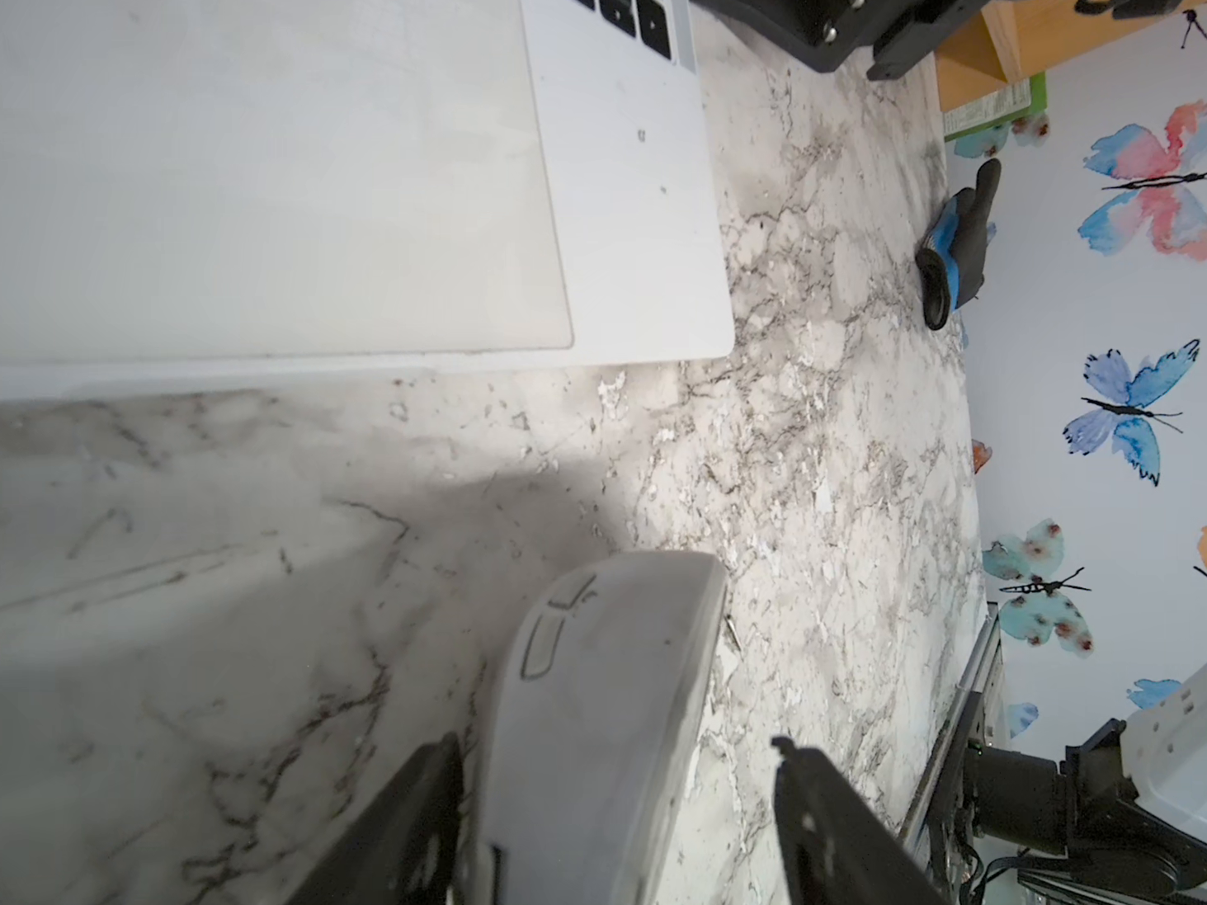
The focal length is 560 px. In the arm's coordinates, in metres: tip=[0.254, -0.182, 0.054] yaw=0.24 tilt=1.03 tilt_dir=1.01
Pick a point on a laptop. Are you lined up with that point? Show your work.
Laptop: pixel (194, 171)
Where the gripper would land if it went straight down: (467, 724)
Offset right in the image: about -0.061 m
Offset up in the image: about 0.089 m
Image right, in the arm's axes = (cos(yaw), sin(yaw)) = (cos(0.24), sin(0.24)) = (0.971, 0.238)
Image up, in the arm's axes = (-sin(yaw), cos(yaw)) = (-0.238, 0.971)
Move = offset right * image right + offset up * image up = -0.061 * (0.971, 0.238) + 0.089 * (-0.238, 0.971) = (-0.080, 0.072) m
Goal = tip + move = (0.254, -0.182) + (-0.080, 0.072) = (0.174, -0.110) m
Distance to move = sqrt((-0.080)^2 + 0.072^2) = 0.108 m
Lined up (within 0.02 m)? 0.108 >= 0.02, so no
